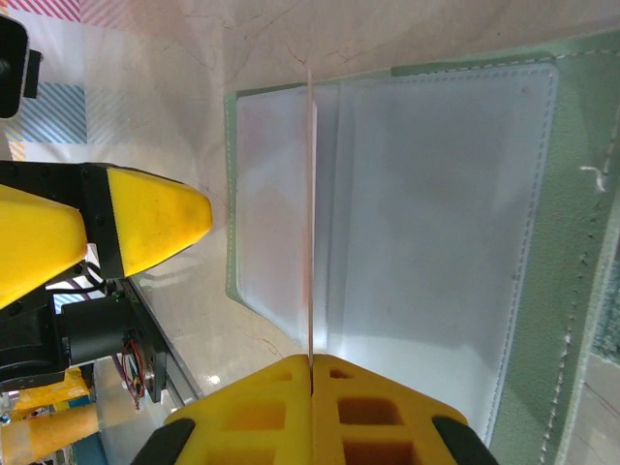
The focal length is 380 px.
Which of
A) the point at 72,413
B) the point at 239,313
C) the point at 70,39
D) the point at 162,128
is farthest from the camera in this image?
the point at 72,413

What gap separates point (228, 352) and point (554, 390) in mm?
187

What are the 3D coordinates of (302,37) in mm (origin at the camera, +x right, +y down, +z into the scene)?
(-1, -76, 147)

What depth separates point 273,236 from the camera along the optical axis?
155 millimetres

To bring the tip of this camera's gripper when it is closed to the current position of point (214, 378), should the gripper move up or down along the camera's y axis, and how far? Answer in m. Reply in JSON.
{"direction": "down", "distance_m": 0.062}

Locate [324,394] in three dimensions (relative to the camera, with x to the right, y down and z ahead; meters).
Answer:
(0.003, 0.030, 0.071)

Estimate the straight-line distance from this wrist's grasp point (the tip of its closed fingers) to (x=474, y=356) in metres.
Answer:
0.04

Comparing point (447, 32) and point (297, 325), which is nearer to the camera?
point (447, 32)

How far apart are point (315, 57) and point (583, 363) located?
0.411ft

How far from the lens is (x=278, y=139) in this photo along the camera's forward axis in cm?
14.3

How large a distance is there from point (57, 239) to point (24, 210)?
1.1cm

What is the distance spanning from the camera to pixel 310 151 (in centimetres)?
12.5

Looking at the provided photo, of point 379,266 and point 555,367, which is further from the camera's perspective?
point 379,266

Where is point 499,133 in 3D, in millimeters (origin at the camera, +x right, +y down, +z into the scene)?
(44, -23, 85)

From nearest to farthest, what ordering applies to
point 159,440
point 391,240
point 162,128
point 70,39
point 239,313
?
point 159,440, point 391,240, point 239,313, point 162,128, point 70,39

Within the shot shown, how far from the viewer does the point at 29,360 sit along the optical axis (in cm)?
32.5

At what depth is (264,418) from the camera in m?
0.07

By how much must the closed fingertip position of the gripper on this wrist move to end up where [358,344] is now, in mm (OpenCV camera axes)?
(16, 1, 33)

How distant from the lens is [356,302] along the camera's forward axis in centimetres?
12.4

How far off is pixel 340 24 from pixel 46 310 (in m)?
0.36

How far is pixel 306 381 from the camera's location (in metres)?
0.08

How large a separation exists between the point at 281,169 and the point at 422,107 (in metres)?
0.06

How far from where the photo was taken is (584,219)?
7.4cm

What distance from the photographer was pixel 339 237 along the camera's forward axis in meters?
0.13

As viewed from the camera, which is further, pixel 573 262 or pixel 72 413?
pixel 72 413

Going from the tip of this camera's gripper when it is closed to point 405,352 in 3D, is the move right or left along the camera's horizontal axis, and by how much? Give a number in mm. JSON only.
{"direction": "right", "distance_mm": 28}

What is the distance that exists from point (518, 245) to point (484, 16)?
0.06 meters
